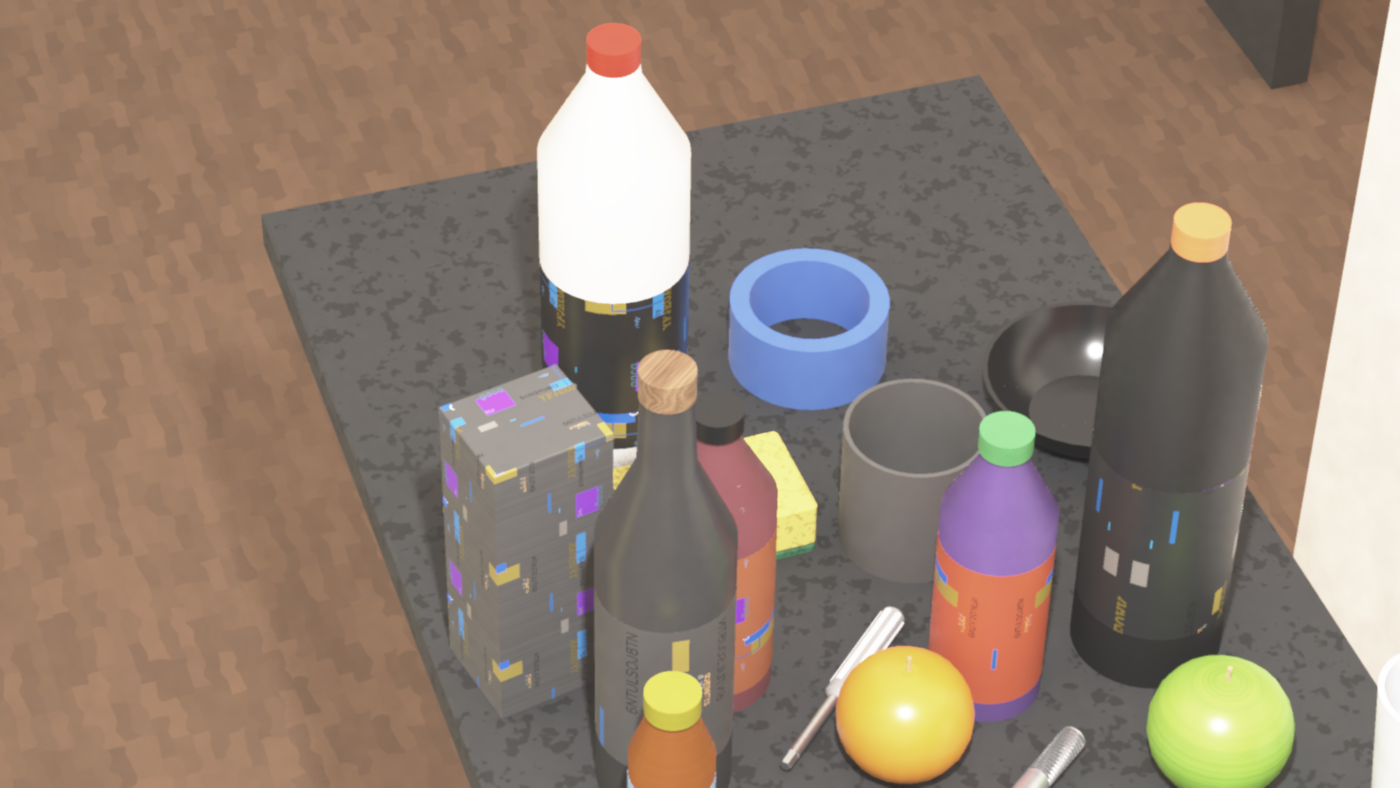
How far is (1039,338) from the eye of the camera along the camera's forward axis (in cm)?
223.6

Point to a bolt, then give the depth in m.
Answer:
(1053, 760), 1.977 m

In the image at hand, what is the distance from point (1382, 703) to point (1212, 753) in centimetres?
9.9

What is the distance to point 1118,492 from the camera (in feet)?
6.43

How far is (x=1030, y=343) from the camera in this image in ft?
7.33

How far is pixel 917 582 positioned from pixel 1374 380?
29.65 inches

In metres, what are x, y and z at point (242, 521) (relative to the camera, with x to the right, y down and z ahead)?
(-0.440, 0.123, 3.416)

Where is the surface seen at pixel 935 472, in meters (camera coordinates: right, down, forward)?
(0.143, 0.048, 2.154)

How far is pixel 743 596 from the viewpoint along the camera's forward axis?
196.6cm

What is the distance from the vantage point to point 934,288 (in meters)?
2.31

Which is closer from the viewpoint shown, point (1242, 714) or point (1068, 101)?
point (1242, 714)

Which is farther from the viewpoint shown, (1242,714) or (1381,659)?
(1381,659)

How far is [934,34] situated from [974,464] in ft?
7.01

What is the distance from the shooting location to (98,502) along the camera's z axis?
3433 millimetres

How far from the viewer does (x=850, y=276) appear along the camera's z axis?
2246 mm

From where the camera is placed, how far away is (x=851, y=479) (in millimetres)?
2081

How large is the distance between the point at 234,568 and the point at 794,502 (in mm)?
1366

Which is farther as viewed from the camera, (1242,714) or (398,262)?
(398,262)
